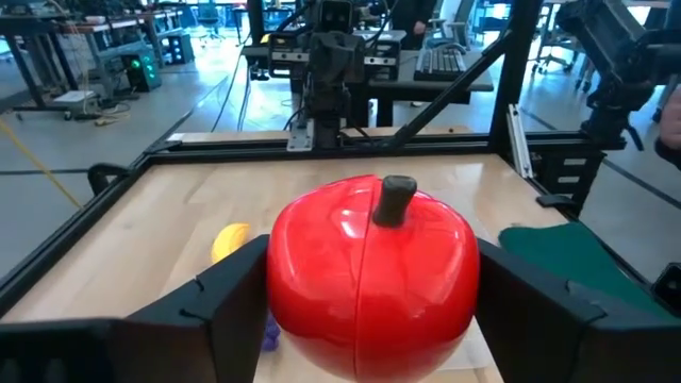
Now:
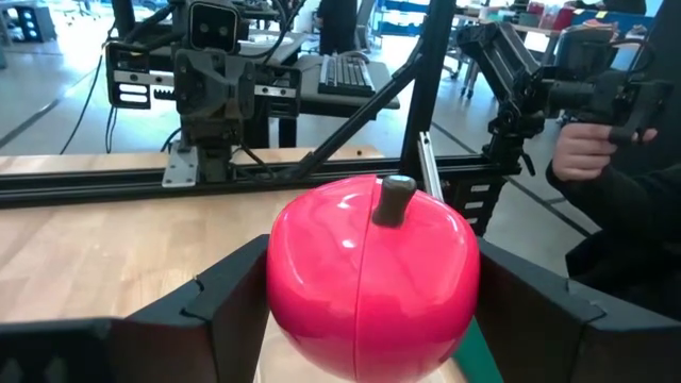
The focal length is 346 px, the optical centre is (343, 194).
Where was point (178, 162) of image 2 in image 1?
[297, 134]
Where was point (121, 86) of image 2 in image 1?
[276, 63]
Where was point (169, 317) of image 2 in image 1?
on the gripper
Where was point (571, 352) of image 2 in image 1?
on the gripper
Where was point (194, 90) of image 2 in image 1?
[322, 61]
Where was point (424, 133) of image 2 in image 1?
[513, 105]
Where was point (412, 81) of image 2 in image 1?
[501, 56]
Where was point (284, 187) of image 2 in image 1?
[381, 155]
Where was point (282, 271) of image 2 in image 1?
moved
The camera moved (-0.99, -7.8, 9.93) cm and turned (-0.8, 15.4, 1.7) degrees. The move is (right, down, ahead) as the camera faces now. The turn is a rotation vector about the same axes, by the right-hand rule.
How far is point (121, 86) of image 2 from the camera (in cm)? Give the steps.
Match in image 1: (276, 63)
Lens distortion: small
Without the rotation = (276, 63) rotated by (0.8, -15.4, -1.7) degrees = (166, 48)
Parallax in x = 166 - 121 = 45 px
Pixels from centre = 166 - 343 = -177 px
Depth = (focal length · move right - pixels from centre · move ahead) / parallax = (346 · (-0.99) - (-177) · 9.93) / 45 = (-342.54 - (-1757.61)) / 45 = 1415.07 / 45 = 31.4 cm
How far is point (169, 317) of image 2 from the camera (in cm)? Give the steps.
Match in image 1: it moves with the camera, so can't triangulate
Depth ≈ 5.9 cm
